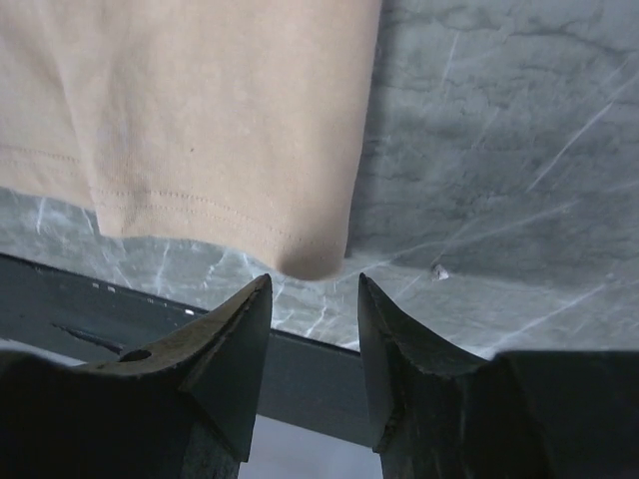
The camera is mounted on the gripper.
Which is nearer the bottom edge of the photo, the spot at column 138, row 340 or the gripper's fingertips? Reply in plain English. The spot at column 138, row 340 is closer to the bottom edge than the gripper's fingertips.
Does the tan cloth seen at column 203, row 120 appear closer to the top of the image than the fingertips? Yes.
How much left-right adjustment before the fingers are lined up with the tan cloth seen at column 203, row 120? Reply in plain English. The off-center distance of the tan cloth seen at column 203, row 120 from the gripper centerline is 3.7 cm to the left.
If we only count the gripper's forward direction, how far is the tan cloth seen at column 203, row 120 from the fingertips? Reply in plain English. The forward distance from the fingertips along the gripper's axis to the tan cloth seen at column 203, row 120 is 3.2 cm.
